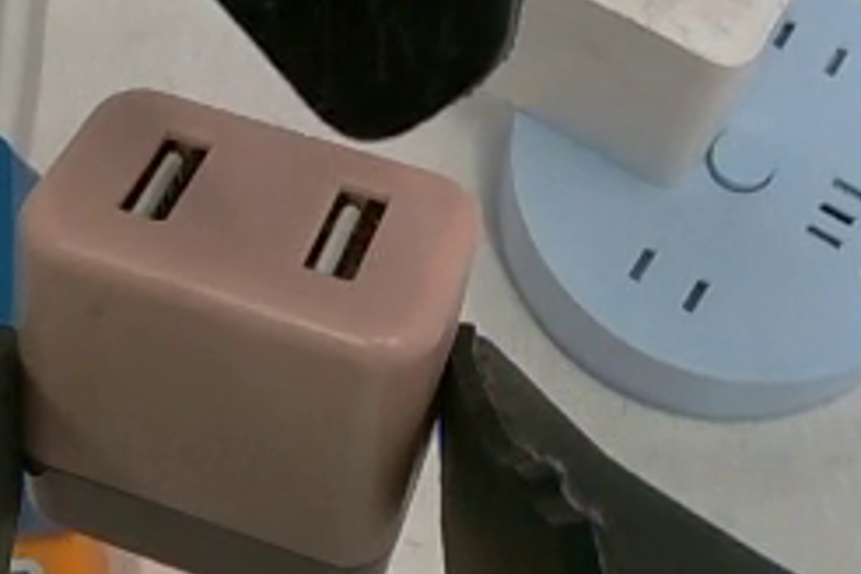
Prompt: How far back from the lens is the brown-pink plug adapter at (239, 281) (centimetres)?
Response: 11.9

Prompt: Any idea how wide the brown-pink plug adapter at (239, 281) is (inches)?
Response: 1.5

